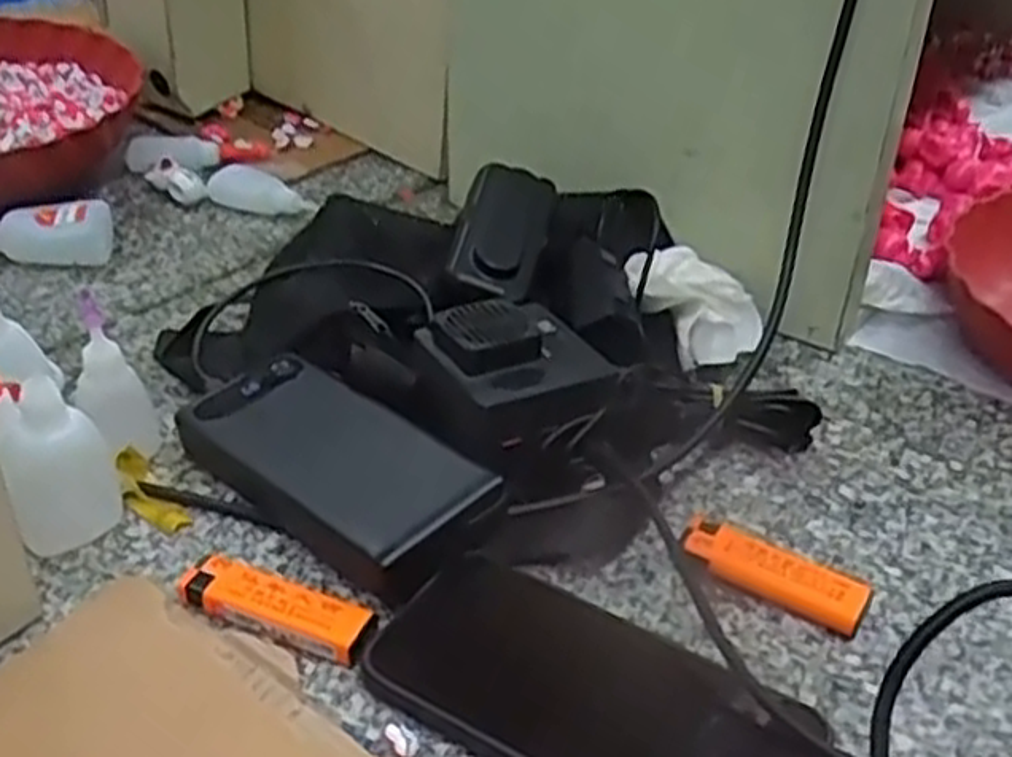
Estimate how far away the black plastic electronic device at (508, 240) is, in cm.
59.2
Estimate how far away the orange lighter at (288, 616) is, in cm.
42.7
